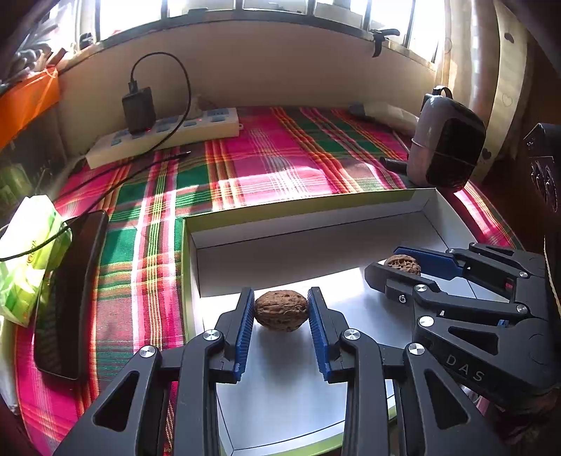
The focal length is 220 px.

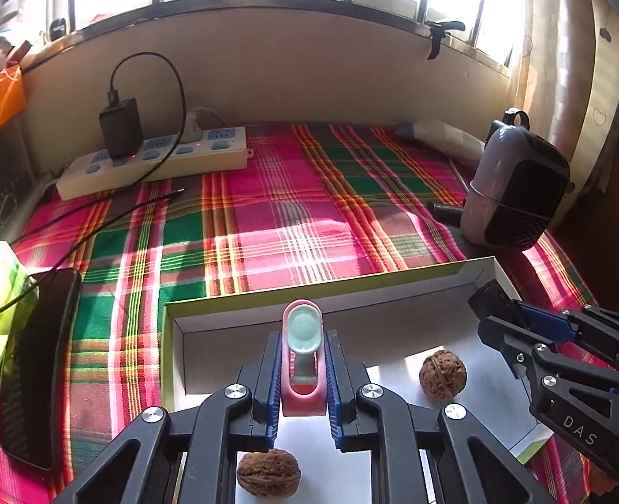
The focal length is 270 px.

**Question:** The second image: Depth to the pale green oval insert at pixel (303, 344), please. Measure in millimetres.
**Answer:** 102

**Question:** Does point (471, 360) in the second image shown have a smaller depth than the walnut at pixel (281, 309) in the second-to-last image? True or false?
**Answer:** False.

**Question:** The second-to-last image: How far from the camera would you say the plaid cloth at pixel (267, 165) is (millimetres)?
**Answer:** 234

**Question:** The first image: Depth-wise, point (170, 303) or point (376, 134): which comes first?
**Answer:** point (170, 303)

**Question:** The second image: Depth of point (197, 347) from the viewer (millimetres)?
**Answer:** 148

